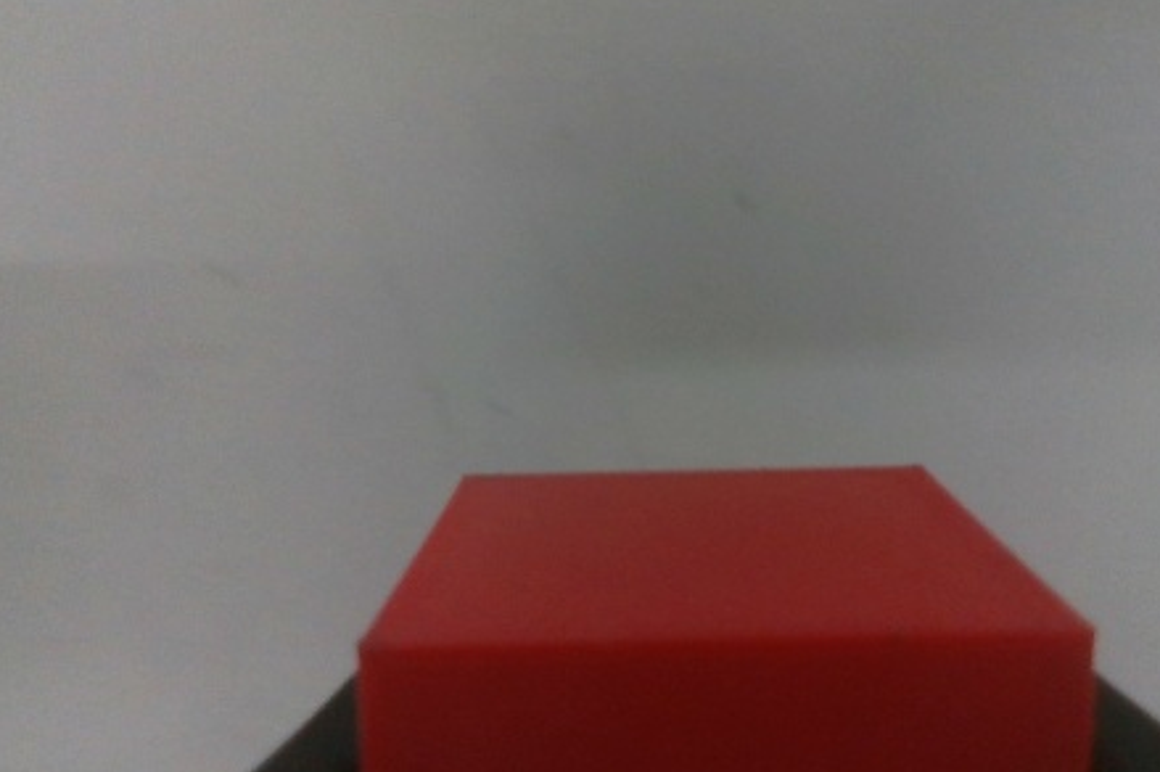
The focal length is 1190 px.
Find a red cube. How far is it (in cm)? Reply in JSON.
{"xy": [725, 675], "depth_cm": 9.7}
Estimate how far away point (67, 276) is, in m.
0.188
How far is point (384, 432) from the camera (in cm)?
19.4
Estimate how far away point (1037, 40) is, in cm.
20.0
